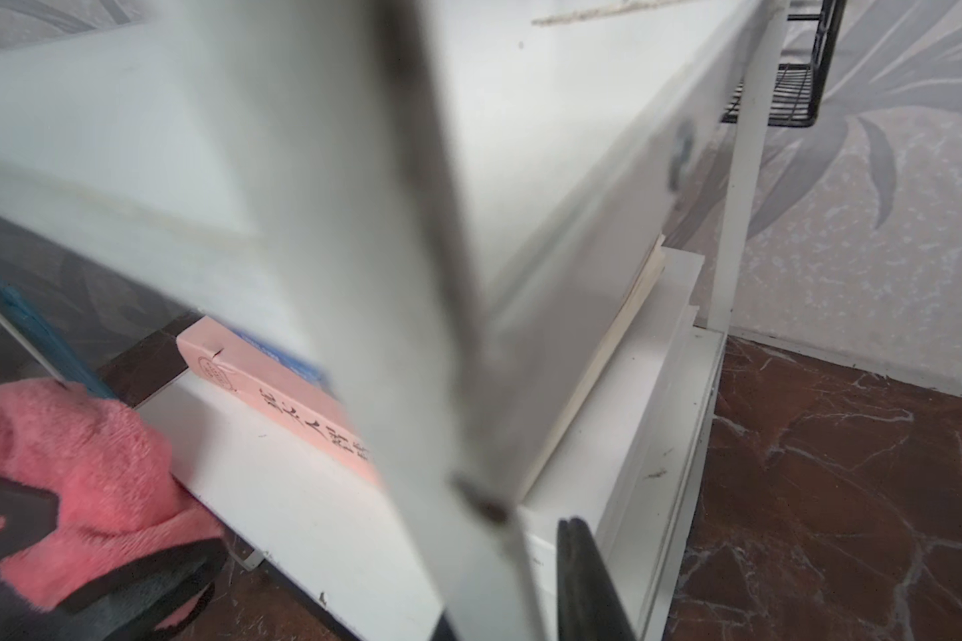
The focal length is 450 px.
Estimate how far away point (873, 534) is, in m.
0.327
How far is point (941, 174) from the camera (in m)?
0.366
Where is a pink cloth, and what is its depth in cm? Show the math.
Pixel: (68, 442)
Edge pixels: (9, 383), (119, 566)
Span in pixels = √((119 − 9)² + (566 − 383)²) = 214 px
Physical span ≈ 9.5 cm
Distance from the camera = focal length × physical span / span in pixels = 450 × 9.5 / 214 = 20.0 cm
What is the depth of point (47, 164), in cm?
7.6
